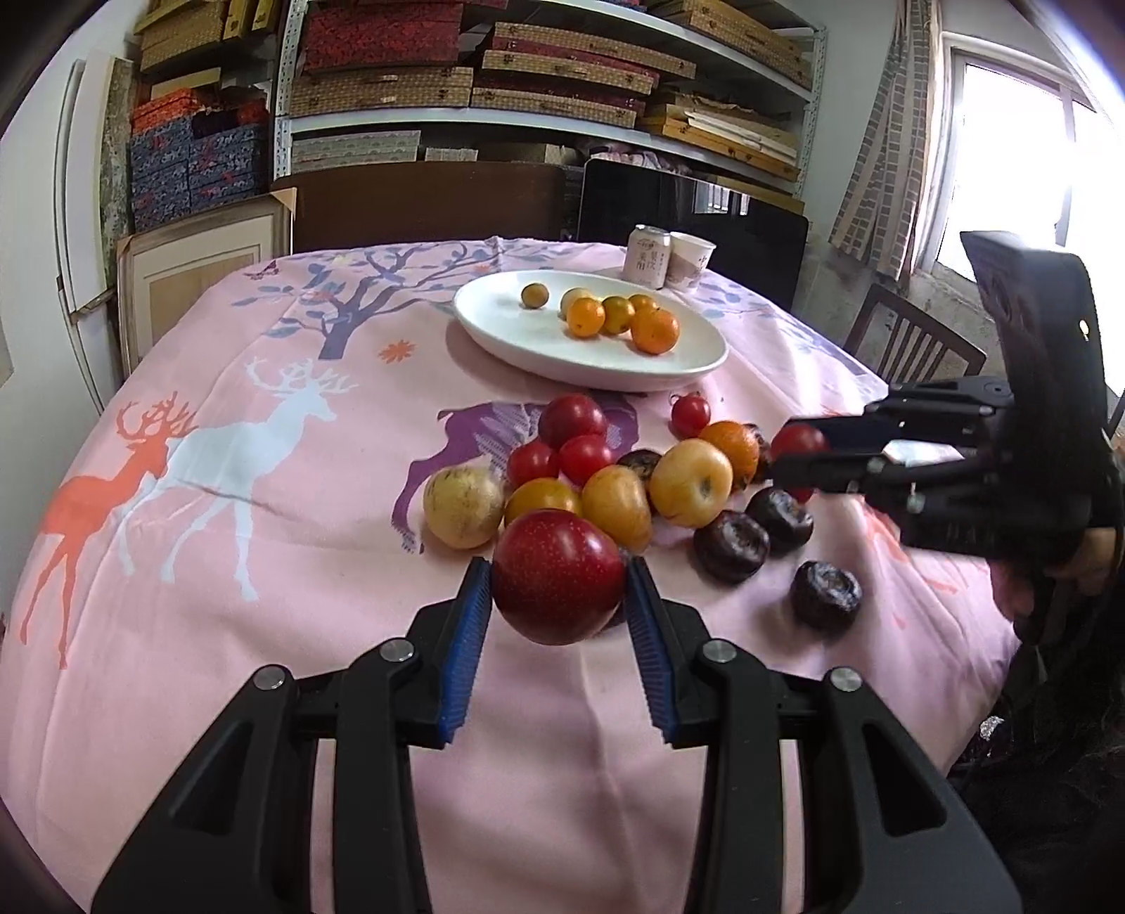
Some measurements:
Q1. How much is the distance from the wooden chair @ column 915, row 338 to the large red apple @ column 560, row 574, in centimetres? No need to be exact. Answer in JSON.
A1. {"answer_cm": 111}

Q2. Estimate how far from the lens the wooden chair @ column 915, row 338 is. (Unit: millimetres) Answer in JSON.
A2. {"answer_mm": 736}

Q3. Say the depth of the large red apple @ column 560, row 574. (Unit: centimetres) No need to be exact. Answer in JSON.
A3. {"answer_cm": 11}

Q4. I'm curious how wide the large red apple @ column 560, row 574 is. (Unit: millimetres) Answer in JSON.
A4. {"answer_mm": 38}

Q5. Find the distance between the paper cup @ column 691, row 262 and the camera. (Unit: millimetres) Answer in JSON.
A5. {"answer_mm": 579}

